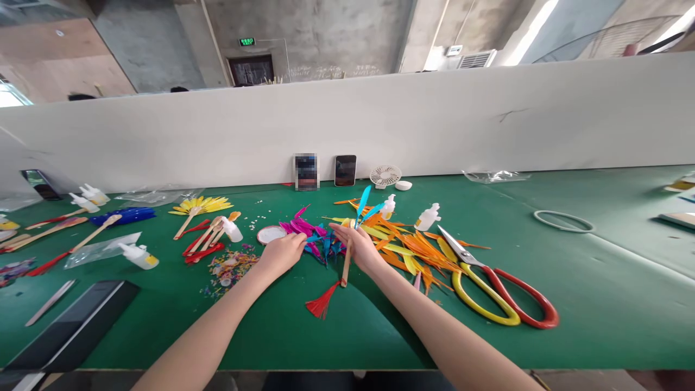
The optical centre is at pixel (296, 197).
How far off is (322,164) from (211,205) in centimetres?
44.8

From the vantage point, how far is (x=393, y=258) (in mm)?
351

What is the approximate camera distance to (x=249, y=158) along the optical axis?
67.2 cm

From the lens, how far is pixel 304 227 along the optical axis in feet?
1.488

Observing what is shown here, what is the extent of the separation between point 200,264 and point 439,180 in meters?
0.840

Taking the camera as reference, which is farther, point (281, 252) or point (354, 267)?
point (354, 267)

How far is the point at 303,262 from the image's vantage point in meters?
0.365

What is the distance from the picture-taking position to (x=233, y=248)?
1.366 feet

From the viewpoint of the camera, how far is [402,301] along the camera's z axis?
247mm

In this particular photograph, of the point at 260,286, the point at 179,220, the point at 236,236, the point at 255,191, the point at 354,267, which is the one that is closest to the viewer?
the point at 260,286

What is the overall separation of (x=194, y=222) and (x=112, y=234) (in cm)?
23.9

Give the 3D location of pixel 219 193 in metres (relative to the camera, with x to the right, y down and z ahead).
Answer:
(-0.303, -0.019, 0.686)

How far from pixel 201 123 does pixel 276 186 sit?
1.336ft

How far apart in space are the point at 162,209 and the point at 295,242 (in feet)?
1.834

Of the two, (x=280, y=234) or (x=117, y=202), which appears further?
(x=117, y=202)

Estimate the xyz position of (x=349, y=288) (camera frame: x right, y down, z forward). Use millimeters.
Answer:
(93, 211, 308)

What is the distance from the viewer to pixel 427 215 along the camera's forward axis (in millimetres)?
399

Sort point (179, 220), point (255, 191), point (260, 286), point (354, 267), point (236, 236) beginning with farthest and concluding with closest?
point (255, 191), point (179, 220), point (236, 236), point (354, 267), point (260, 286)

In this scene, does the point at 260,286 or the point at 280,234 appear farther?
the point at 280,234

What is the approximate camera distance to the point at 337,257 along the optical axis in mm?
363

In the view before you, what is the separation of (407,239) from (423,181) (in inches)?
16.18

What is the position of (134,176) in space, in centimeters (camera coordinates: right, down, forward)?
(-68.3, -11.7, 74.0)

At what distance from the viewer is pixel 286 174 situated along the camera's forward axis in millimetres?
692
